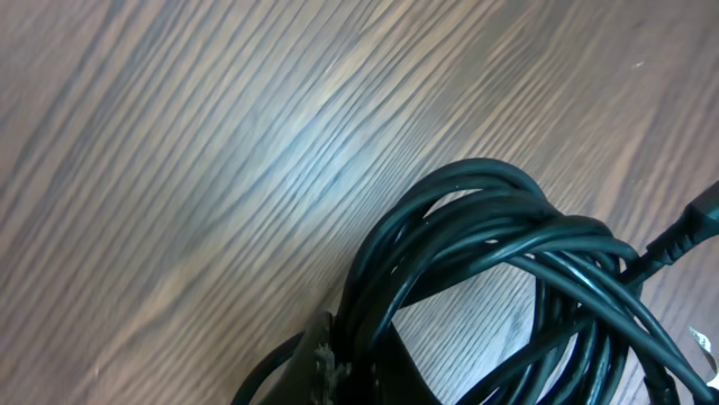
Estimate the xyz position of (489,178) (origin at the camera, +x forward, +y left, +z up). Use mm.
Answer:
(99, -35, 7)

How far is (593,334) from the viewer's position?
0.104 metres

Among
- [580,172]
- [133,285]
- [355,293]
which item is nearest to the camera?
[355,293]

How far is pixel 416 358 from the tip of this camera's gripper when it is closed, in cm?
11.6

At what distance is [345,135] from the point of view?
201 millimetres

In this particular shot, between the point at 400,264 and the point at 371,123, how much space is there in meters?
0.130

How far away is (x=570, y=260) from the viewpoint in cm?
9.6

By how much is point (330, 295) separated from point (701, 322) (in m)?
0.212

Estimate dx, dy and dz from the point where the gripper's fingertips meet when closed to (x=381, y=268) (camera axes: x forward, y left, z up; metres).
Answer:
(-0.006, -0.006, 0.018)

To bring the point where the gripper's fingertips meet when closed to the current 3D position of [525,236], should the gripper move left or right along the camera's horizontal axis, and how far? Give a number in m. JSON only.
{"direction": "right", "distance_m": 0.042}

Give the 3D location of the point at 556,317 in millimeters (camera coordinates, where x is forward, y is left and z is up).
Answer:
(109, -59, -34)

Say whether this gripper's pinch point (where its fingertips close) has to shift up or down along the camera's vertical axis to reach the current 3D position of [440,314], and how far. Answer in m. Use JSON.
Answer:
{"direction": "down", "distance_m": 0.027}

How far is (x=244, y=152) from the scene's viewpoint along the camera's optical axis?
19.7cm

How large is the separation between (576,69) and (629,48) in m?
0.037

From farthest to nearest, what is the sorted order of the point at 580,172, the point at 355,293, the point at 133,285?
the point at 580,172, the point at 133,285, the point at 355,293

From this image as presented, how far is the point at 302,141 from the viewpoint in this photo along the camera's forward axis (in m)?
0.200

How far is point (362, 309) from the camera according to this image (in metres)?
0.086

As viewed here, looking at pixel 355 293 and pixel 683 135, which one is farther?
pixel 683 135

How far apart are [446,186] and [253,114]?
0.138m

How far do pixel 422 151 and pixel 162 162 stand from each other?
14.1 cm

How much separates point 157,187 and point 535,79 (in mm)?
219

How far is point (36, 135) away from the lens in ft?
0.627

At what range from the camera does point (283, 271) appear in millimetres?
194

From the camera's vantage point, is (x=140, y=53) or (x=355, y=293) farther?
(x=140, y=53)

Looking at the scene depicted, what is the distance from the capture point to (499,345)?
0.652 ft

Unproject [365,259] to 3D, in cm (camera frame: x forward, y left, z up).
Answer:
(9.2, -0.1, -1.4)

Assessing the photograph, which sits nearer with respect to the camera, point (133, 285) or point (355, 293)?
point (355, 293)
